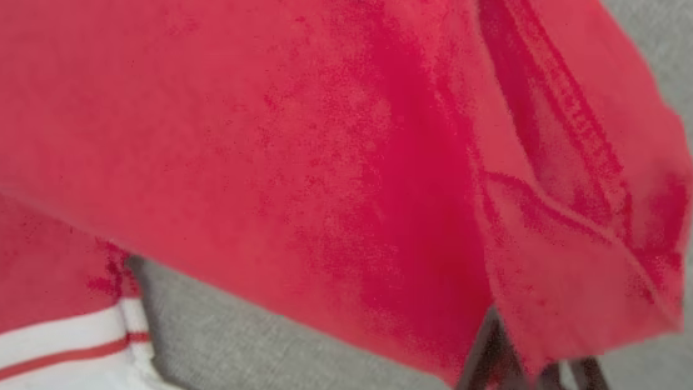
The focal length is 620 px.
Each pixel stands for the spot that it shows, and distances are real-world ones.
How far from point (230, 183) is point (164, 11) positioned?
0.165ft

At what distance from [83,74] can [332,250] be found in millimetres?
83

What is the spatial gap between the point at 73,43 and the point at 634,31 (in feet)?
0.54

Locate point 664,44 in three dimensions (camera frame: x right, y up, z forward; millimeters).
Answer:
(101, 51, 187)

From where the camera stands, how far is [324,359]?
0.20m

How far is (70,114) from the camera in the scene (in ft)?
0.65

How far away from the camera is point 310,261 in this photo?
188 millimetres

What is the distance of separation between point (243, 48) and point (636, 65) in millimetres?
116

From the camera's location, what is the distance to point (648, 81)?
17.8 cm

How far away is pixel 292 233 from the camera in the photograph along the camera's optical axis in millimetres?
191

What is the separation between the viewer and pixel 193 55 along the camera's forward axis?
0.645 feet

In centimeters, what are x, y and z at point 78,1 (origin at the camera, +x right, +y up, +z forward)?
(-7.1, 5.2, 19.9)

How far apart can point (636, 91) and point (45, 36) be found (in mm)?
167

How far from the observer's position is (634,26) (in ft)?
0.61

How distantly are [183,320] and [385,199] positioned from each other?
0.246 ft

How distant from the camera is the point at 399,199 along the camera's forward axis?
0.19 meters

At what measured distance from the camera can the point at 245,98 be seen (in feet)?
0.64

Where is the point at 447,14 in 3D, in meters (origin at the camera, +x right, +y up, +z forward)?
(0.029, 0.053, 0.184)
